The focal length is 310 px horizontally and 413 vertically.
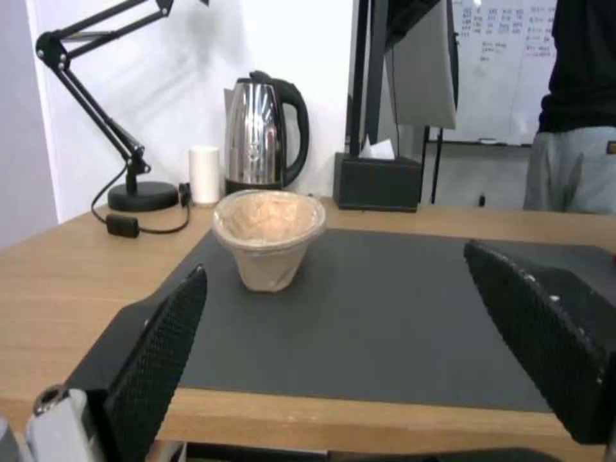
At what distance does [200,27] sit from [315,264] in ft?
2.047

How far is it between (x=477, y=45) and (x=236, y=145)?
2.444 metres

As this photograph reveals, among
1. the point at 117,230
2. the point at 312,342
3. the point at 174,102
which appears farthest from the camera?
the point at 174,102

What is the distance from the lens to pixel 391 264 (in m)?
0.479

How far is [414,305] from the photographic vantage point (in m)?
0.368

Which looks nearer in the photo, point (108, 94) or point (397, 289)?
point (397, 289)

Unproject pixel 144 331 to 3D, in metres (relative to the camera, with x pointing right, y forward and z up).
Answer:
(-0.041, 0.079, -0.019)

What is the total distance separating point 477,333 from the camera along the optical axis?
1.065 ft

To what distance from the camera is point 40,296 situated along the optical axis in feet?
1.120

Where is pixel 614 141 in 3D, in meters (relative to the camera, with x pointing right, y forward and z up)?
(0.966, 0.972, 0.217)

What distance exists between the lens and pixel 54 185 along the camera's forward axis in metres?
0.913

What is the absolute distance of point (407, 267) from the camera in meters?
0.468

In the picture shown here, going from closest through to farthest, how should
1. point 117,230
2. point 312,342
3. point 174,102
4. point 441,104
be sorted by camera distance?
point 312,342
point 117,230
point 174,102
point 441,104

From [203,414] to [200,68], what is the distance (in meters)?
0.777

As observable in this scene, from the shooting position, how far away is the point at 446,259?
0.514 m

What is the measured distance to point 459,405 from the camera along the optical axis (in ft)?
0.749

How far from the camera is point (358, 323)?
0.324 metres

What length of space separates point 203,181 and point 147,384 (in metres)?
0.656

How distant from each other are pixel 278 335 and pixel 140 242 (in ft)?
1.068

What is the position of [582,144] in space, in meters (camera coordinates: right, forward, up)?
(0.916, 1.027, 0.221)

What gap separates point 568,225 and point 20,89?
141.1cm

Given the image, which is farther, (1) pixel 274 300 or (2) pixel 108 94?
(2) pixel 108 94

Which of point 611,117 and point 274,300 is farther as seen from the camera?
point 611,117
